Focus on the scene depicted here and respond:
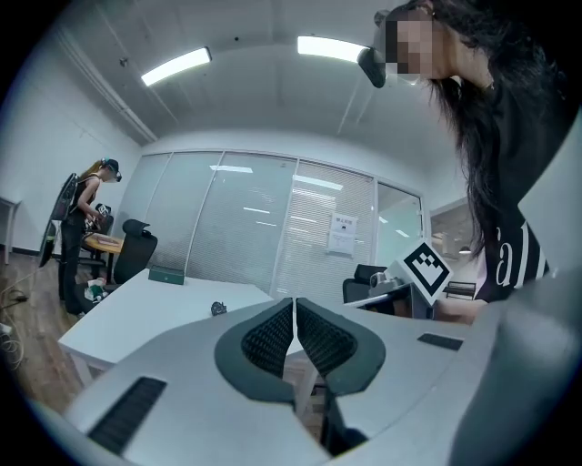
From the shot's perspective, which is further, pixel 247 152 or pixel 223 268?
pixel 247 152

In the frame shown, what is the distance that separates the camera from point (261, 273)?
4.667ft

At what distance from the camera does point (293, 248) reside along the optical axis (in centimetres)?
148.1

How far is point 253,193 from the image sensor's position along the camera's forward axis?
5.213 ft

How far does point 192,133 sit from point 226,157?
1062 mm

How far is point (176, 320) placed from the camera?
38.7 centimetres

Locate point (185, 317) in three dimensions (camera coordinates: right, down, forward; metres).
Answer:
(-0.447, 0.355, 0.434)

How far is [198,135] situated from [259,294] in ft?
8.594

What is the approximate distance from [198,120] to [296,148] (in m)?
2.024

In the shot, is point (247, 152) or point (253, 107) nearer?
point (247, 152)

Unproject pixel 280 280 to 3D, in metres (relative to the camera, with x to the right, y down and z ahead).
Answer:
(-0.122, 0.515, 1.412)

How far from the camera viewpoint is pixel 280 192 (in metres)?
1.598

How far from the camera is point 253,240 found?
1485 mm

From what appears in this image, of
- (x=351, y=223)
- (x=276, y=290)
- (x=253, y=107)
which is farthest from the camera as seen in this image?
(x=253, y=107)

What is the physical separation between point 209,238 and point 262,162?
117.4 cm

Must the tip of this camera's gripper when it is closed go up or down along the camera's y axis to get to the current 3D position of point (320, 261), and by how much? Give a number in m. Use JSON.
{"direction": "down", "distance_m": 0.265}

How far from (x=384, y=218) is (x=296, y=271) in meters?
1.319

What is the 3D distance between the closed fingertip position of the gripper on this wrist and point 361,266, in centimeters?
123.9

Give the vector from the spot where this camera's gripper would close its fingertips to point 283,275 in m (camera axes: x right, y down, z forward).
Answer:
(-0.101, 0.404, 1.314)

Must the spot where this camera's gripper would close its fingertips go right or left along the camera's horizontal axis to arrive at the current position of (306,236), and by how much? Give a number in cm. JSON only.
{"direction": "right", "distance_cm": 15.7}

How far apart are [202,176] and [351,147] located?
2184 millimetres

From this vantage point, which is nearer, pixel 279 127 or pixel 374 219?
pixel 374 219

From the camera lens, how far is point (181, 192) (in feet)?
5.185

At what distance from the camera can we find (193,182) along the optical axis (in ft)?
5.288

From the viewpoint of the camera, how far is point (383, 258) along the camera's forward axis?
1.503m

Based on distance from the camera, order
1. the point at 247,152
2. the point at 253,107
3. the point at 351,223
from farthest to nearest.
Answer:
the point at 253,107 → the point at 247,152 → the point at 351,223

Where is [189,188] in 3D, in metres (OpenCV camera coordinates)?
(-1.413, -0.604, 1.593)
